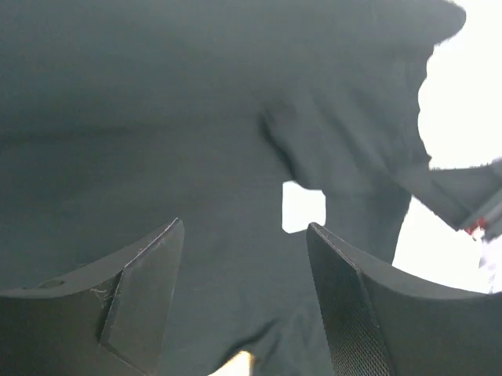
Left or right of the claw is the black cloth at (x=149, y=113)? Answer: To grasp the black cloth at (x=149, y=113), the jaws have to slide left.
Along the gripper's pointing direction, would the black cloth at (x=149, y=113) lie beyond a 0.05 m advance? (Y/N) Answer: Y.
